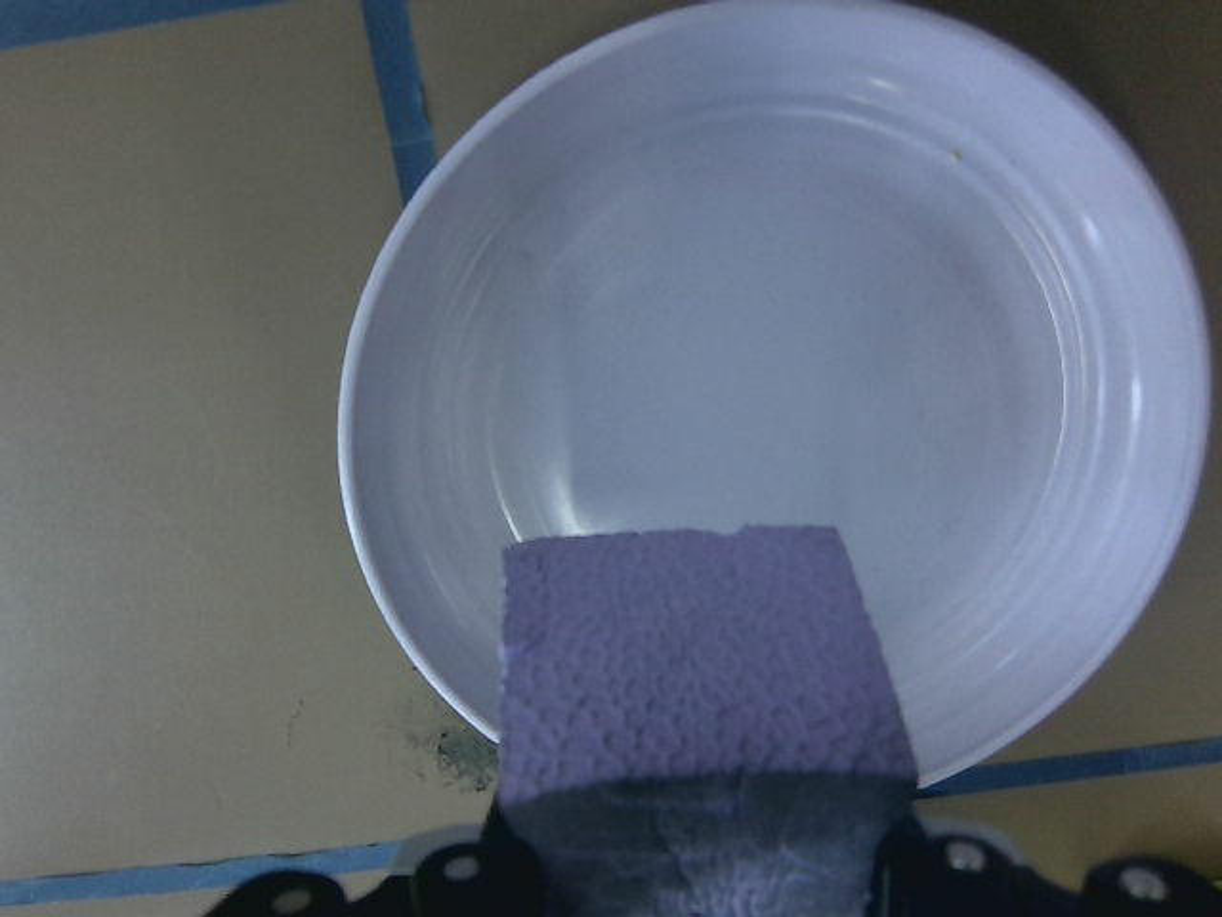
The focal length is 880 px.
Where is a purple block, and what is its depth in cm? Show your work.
Location: (673, 654)
Edges: (505, 672), (879, 650)
Size in the image = sqrt((879 - 505)^2 + (672 - 650)^2) = 375 px
True size ≈ 5.1 cm
Distance = focal length * true size / size in the image = 880 * 5.1 / 375 = 12.0 cm
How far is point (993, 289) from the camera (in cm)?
21.1
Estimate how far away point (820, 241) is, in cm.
21.0
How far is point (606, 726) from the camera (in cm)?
11.2
